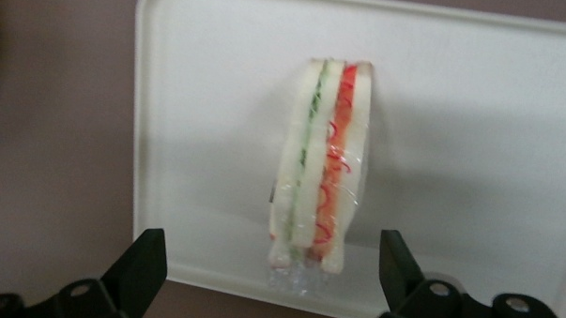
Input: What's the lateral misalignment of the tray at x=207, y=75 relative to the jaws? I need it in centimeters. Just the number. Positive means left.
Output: +6.3
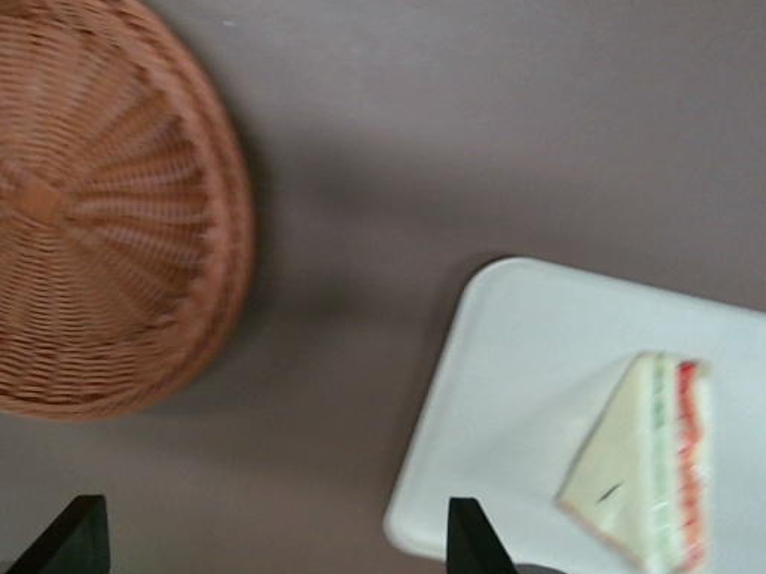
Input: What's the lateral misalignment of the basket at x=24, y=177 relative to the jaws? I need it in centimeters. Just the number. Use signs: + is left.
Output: +18.6
